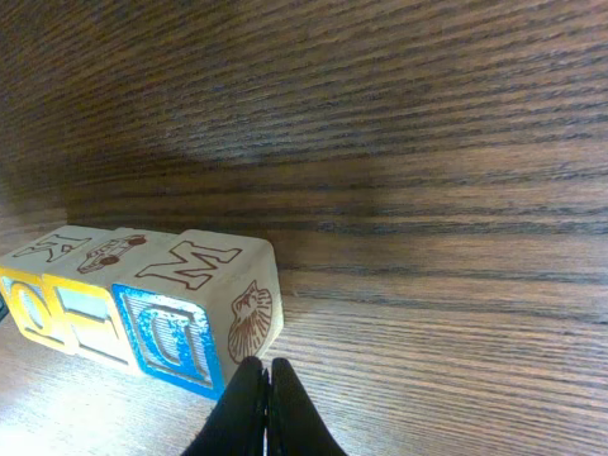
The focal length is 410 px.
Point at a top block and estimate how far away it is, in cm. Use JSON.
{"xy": [198, 297], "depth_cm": 8.8}
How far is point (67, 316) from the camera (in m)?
0.12
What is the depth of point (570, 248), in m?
0.07
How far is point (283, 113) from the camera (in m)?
0.09
